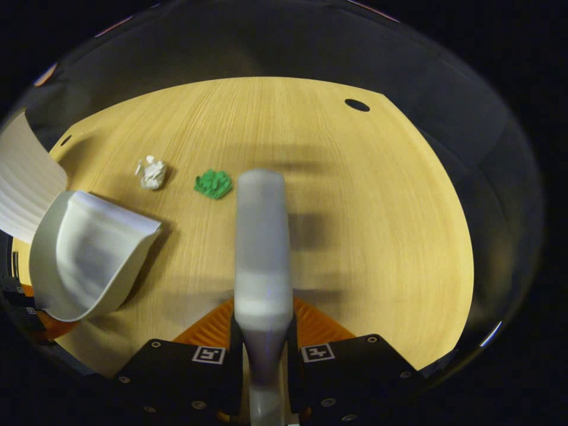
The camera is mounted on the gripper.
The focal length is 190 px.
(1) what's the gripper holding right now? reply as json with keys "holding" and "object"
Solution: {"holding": true, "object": "pale grey handle-like object"}
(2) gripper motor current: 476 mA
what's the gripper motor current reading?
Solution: 476 mA
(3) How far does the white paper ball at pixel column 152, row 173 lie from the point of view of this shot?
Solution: 18.7 cm
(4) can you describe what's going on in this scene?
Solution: a gripper with orange fingers is over a light wood table, holding a long pale grey object. two crumpled bits, one white and one green, are lying on the table. there's a pale dustpan on the left next to something white and ribbed.
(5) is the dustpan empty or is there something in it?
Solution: the dustpan looks empty.
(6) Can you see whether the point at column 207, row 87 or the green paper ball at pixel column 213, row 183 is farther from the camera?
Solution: The point at column 207, row 87
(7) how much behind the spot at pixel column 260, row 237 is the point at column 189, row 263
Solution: 5.1 cm
